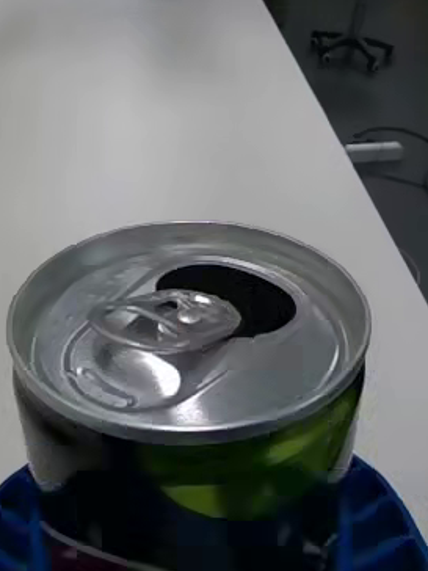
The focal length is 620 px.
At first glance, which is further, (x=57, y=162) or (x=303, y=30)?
(x=303, y=30)

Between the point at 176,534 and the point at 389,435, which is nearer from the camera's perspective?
the point at 176,534

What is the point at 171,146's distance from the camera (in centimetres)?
35.3

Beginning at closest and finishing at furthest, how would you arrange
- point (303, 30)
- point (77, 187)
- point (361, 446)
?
point (361, 446)
point (77, 187)
point (303, 30)

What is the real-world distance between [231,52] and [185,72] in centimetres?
6.3

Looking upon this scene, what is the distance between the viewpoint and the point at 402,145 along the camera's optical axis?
7.505ft

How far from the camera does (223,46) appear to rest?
49.9cm

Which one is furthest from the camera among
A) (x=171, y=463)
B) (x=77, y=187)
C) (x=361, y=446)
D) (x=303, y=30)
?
(x=303, y=30)

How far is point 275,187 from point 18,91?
187mm

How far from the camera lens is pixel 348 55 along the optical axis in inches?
118.21

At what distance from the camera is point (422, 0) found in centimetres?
396.4

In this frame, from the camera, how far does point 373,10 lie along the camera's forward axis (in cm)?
369.4

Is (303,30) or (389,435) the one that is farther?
(303,30)

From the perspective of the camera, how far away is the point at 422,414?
8.43 inches

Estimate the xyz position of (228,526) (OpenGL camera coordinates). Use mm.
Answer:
(2, -35, -91)

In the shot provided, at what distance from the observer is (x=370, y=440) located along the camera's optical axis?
20.4 centimetres

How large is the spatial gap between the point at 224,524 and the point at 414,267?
1708 millimetres

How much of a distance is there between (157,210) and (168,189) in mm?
23

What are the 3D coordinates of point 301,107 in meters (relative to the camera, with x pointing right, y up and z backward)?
(0.059, 0.120, -0.416)

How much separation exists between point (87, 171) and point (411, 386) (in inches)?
7.64

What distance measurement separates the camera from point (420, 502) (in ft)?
0.616

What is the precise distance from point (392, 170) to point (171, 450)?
2.176 metres

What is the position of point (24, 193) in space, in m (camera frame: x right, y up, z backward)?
(-0.093, 0.045, -0.299)
